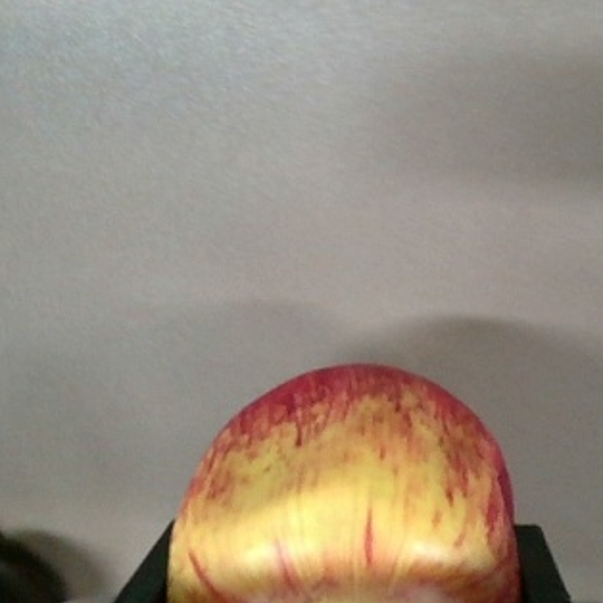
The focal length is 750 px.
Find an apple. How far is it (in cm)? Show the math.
Pixel: (346, 561)
Opposite edges: (169, 558), (517, 558)
Apparent size = 517 - 169 = 348 px
Actual size ≈ 5.9 cm
Depth = focal length · actual size / apparent size = 750 · 5.9 / 348 = 12.7 cm
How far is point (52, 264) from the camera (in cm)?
20.8
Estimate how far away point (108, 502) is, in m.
0.231
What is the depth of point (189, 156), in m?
0.194
